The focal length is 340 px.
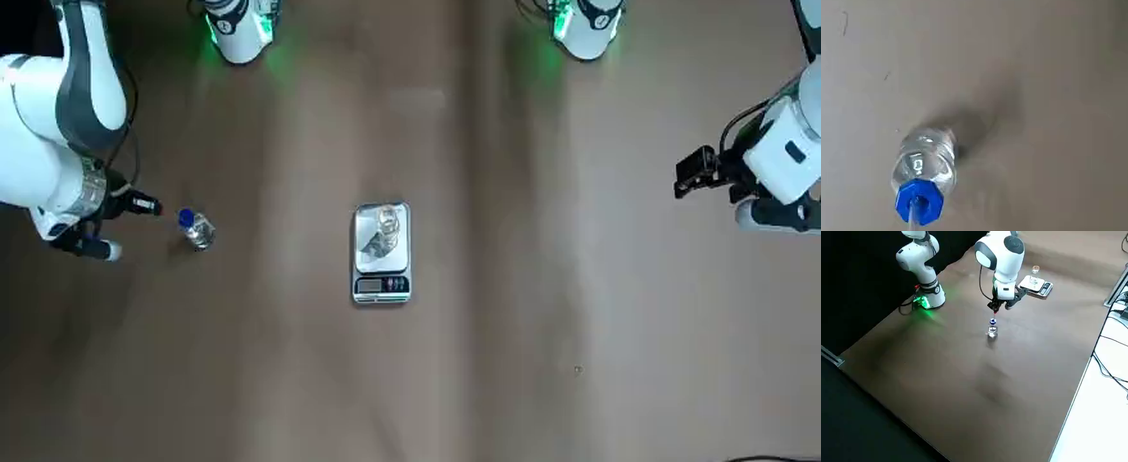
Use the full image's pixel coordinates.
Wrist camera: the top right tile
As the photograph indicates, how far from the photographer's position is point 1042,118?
1.135 ft

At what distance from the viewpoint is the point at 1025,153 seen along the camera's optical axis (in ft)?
1.164

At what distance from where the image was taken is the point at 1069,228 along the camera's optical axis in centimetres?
38.5

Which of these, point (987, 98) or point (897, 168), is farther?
point (987, 98)

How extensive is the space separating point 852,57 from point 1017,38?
0.502 ft

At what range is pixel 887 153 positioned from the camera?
341mm

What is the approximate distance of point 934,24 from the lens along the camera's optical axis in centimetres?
31.1

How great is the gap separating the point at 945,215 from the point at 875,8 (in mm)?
222

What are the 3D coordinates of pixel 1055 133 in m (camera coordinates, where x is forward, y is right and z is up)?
(0.352, 0.080, -0.019)

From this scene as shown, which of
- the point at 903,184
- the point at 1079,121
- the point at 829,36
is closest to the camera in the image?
the point at 903,184

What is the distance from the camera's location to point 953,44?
318 millimetres

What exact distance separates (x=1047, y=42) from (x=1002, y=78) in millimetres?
50

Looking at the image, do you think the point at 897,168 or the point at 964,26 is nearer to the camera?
the point at 897,168

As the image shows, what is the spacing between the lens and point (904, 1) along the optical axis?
0.303 metres

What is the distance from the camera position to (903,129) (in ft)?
1.099

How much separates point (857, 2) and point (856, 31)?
0.025 meters

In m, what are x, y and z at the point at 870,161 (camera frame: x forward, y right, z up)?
(0.341, -0.108, -0.048)
